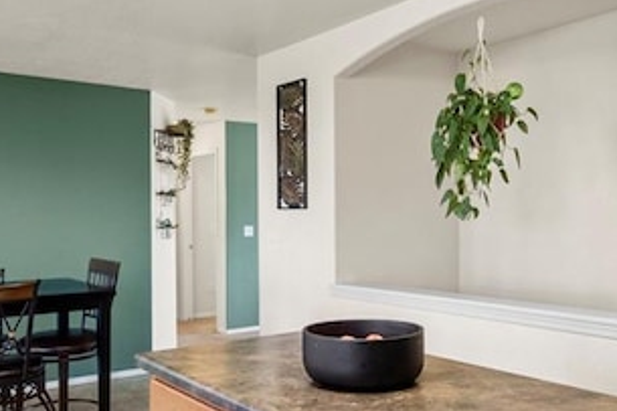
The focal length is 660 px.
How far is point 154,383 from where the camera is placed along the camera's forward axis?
196 centimetres

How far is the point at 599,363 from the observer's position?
249 centimetres

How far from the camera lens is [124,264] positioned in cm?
544

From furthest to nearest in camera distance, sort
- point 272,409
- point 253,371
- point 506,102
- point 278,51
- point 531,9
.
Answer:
point 278,51 → point 531,9 → point 506,102 → point 253,371 → point 272,409

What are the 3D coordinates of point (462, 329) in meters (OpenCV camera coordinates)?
(0.72, 0.58, 3.06)

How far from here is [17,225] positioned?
4.93 meters

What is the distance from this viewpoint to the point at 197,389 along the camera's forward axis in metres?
1.67

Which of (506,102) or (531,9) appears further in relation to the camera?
(531,9)

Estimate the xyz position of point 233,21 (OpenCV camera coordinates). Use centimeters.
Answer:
(-42, -103, 370)

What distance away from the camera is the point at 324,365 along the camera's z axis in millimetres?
1568

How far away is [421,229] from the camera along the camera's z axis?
4.18 m

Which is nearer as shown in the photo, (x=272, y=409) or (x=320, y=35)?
(x=272, y=409)

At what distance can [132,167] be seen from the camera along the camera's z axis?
547cm

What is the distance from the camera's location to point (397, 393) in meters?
1.55

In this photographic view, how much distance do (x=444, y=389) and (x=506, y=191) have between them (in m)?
2.61

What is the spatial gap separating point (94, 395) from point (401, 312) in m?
2.59

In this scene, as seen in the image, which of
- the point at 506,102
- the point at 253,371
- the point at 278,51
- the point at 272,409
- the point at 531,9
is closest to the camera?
the point at 272,409

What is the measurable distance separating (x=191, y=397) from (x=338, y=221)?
219 centimetres

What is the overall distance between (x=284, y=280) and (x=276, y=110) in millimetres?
1114

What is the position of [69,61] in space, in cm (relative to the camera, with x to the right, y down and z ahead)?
(-168, -101, 461)

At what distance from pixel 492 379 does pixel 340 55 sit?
8.24 feet

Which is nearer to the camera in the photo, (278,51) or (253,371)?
(253,371)

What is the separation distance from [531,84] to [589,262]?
1.09 m
